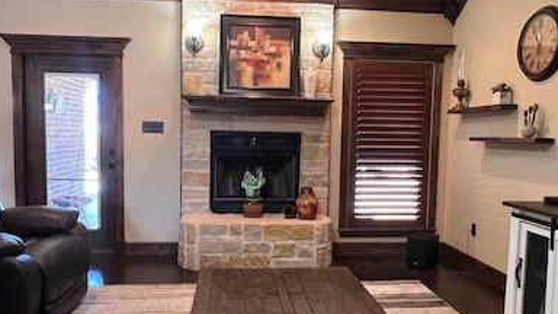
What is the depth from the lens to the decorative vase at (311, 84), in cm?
454.3
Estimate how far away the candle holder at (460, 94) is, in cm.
443.0
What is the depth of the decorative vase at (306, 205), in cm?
438.7
